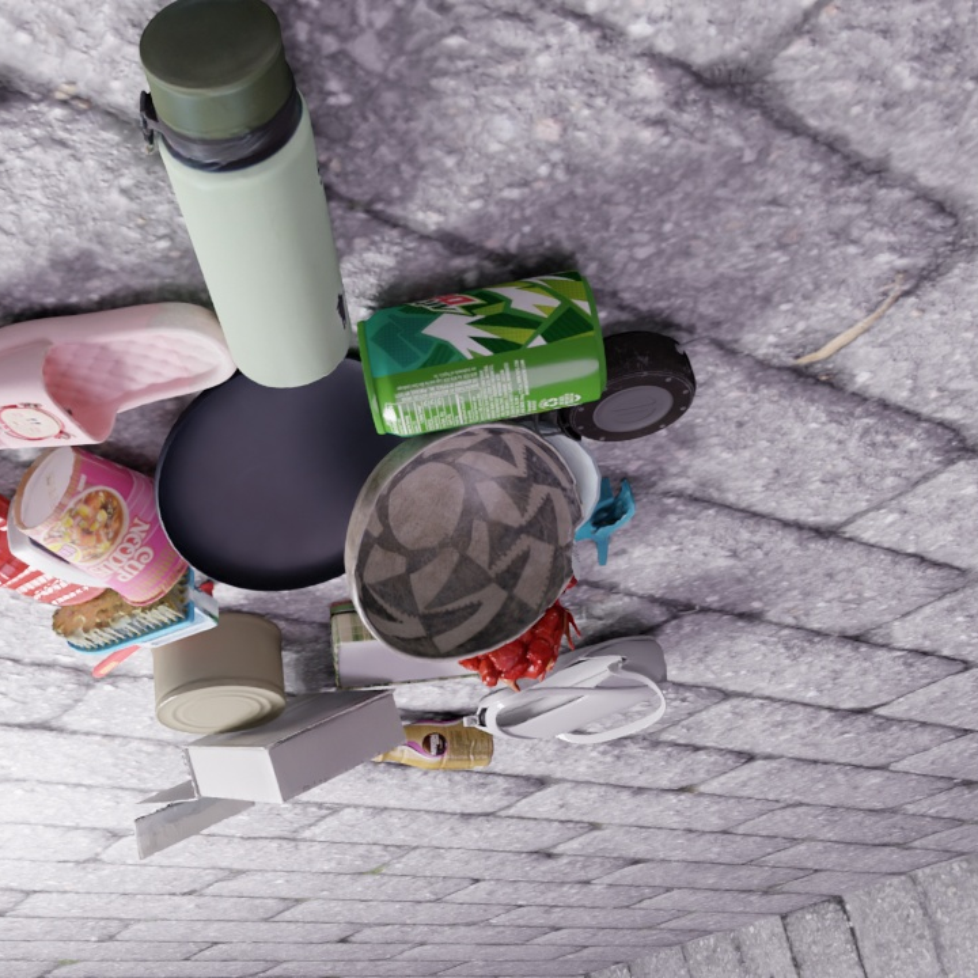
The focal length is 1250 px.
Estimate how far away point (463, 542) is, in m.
0.83
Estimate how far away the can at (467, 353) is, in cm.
78.3
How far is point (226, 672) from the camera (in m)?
1.16
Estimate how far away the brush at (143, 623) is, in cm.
108.4
